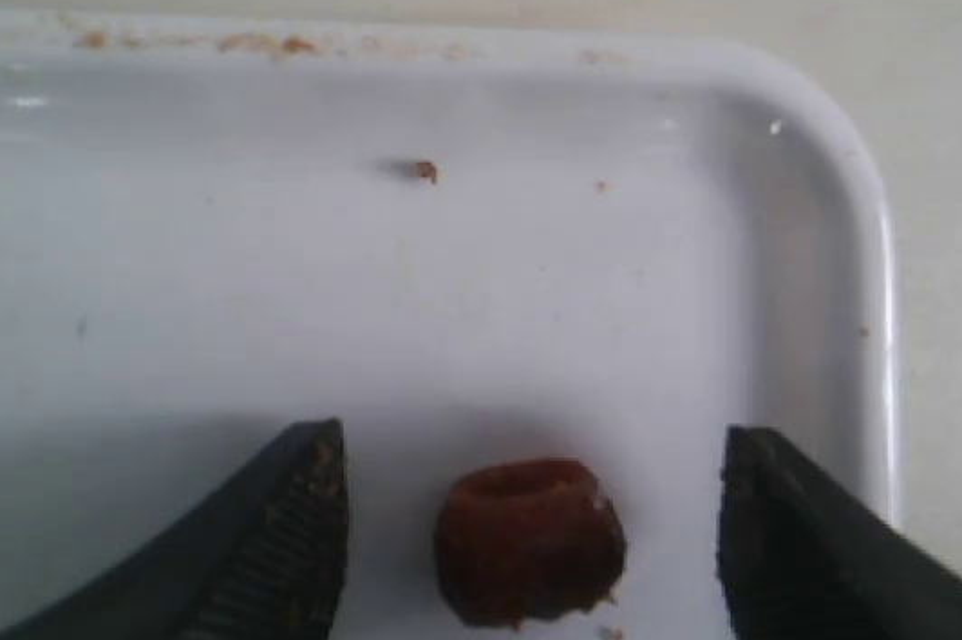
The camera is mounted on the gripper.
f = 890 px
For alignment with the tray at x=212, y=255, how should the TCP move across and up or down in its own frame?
Move 47 mm to the left and 27 mm up.
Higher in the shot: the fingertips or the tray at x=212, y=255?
The tray at x=212, y=255 is higher in the shot.
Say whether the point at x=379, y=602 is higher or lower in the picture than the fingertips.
The point at x=379, y=602 is lower in the picture.
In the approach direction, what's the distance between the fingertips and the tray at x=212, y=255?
17 mm or so.
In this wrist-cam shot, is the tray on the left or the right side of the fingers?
Should be left.
